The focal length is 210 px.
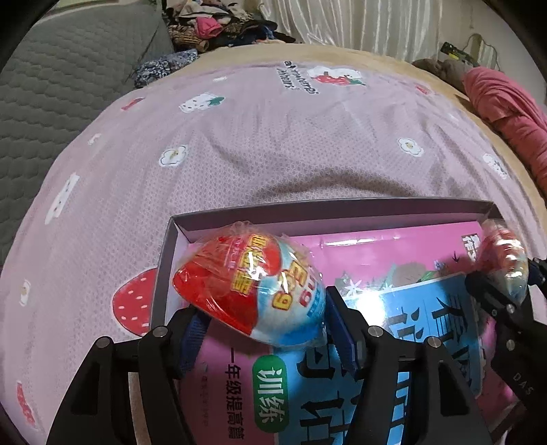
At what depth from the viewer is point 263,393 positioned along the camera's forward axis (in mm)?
97

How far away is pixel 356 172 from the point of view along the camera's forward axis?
166 mm

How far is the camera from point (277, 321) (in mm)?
79

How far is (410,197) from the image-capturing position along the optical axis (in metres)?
0.131

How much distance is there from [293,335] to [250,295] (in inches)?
1.12

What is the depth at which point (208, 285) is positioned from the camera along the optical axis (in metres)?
0.079

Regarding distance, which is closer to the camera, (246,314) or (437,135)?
(246,314)

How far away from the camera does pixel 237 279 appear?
7.9cm

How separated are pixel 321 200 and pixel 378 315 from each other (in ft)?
0.274

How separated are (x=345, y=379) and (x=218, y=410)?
0.078m

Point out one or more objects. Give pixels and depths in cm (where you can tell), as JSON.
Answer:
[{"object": "shallow purple box", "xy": [342, 214], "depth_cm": 13.9}, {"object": "pink strawberry-print sheet", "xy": [274, 143], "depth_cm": 19.5}, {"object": "wrapped toy egg", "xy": [249, 294], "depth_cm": 7.8}, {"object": "grey quilted headboard", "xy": [61, 88]}]

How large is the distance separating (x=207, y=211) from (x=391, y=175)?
163 millimetres

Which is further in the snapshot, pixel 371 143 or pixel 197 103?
pixel 197 103

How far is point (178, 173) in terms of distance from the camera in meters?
0.186

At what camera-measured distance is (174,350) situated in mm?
66

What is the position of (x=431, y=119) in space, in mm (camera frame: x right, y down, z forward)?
(270, -191, 236)

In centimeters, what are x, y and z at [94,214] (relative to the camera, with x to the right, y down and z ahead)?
(-19.1, -2.1, 17.0)

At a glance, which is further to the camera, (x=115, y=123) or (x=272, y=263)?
(x=115, y=123)
